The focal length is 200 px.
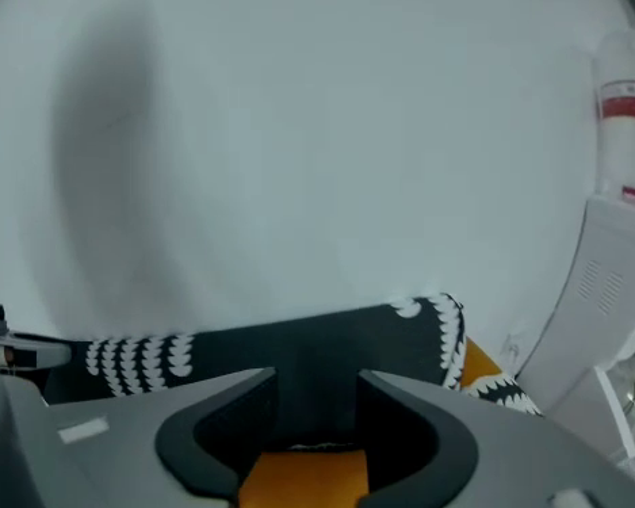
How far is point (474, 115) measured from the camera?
0.27 m

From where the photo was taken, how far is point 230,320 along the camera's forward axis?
1.079 ft

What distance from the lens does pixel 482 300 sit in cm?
38.1

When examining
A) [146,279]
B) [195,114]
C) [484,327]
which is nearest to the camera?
[195,114]

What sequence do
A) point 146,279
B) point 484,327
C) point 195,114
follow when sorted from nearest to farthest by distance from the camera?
point 195,114
point 146,279
point 484,327

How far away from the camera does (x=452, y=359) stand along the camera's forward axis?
311mm

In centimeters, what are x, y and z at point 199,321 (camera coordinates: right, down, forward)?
(-21.2, 11.8, 32.4)

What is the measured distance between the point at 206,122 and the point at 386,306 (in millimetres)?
402

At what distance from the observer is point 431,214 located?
1.032 ft

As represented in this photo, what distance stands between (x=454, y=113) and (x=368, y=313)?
0.36 meters

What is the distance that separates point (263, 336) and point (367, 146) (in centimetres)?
33.4

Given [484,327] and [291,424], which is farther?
[484,327]

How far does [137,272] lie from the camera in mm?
291

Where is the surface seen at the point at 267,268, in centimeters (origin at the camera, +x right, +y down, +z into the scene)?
(-7.8, 2.2, 31.2)

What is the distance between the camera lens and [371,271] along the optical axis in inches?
13.09

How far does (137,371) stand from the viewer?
0.27 m

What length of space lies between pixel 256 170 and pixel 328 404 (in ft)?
1.26

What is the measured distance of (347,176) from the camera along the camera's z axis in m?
0.29

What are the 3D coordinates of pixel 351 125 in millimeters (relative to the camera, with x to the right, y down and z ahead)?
(47, -181, 266)

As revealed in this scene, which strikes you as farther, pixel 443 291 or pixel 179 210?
pixel 443 291

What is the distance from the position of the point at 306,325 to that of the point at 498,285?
44.5 centimetres

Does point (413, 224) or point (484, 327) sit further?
point (484, 327)

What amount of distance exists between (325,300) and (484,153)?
0.38 m
